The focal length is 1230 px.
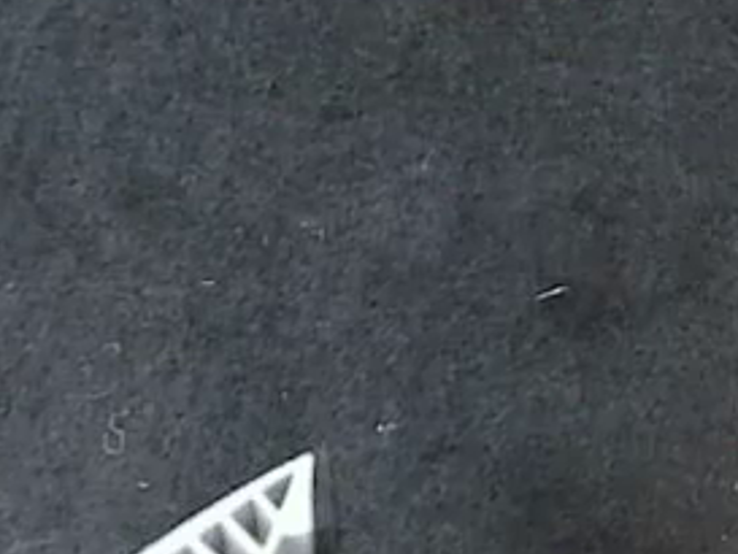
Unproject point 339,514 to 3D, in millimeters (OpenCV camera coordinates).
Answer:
(-4, 31, 162)

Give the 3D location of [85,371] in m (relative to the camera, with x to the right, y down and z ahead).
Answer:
(-0.040, 0.013, 0.173)

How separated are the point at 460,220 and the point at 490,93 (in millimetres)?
21

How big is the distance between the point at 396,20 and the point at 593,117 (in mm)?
34

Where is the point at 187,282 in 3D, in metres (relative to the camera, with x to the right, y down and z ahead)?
(-0.026, 0.001, 0.176)

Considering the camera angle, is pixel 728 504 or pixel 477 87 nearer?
pixel 728 504

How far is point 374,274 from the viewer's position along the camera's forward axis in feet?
0.572

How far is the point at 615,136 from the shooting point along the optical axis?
179 mm

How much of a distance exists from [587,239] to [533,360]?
20mm

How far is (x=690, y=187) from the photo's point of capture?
17.5 centimetres

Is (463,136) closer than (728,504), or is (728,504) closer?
(728,504)

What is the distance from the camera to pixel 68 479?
0.167m

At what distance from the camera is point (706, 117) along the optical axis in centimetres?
17.9

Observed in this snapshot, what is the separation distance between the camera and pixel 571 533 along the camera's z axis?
159mm

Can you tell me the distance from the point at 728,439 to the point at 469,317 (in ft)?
0.125

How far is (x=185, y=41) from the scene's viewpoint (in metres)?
0.192

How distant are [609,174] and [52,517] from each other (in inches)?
3.58

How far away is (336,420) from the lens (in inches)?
6.57

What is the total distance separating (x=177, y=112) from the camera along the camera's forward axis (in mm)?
187

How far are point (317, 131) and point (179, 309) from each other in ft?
0.111
